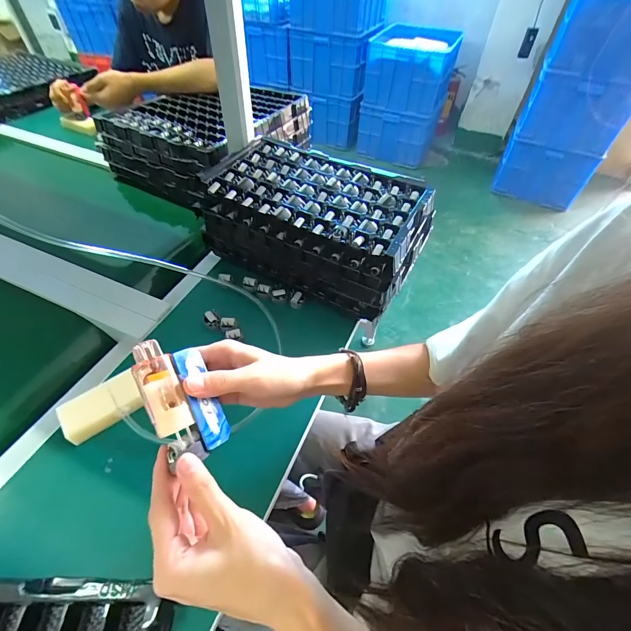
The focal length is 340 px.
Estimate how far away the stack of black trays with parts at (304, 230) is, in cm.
59.7
